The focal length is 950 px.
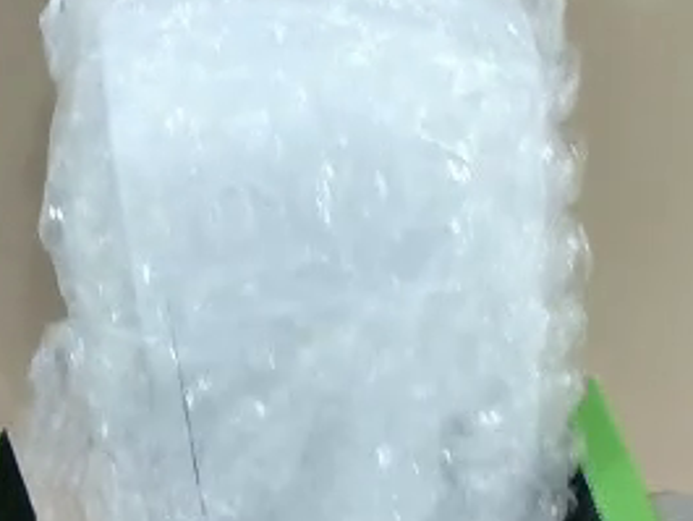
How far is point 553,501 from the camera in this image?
123 millimetres

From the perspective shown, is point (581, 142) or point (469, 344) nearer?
point (469, 344)

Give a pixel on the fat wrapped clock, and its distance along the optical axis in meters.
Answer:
[309, 270], 0.099 meters

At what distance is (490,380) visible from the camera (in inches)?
4.27

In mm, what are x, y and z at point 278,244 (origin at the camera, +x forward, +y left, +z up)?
(97, 7, 2)

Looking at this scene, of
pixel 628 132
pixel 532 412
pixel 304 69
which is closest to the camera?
pixel 304 69

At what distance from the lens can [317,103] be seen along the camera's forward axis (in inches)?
3.66

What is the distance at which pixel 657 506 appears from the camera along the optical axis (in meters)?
0.117

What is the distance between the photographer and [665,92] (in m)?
0.171

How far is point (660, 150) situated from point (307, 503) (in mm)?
104

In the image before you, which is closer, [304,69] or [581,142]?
[304,69]

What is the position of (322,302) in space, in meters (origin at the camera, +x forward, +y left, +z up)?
(0.101, 0.002, -0.004)

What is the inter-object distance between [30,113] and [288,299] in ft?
0.341

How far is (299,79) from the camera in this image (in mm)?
92

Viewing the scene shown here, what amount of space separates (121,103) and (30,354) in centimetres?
13.0

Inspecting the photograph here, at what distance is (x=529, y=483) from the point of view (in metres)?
0.118

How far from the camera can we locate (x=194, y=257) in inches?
3.84

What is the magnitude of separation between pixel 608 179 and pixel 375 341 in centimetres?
9.3
